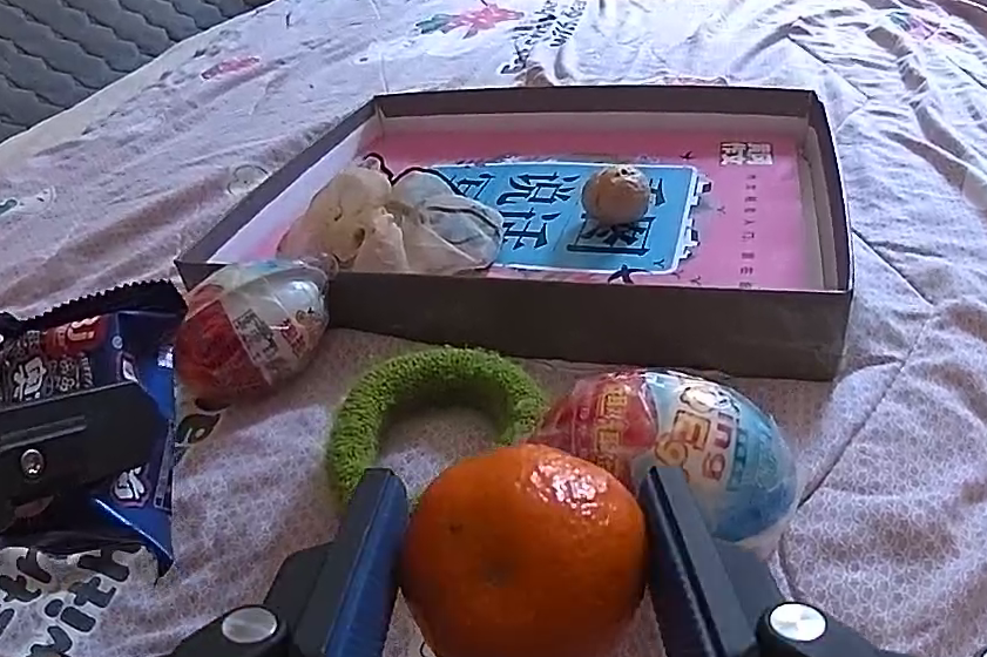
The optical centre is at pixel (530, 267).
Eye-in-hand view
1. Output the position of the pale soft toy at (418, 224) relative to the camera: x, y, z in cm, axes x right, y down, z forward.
-4.9, -3.5, 32.4
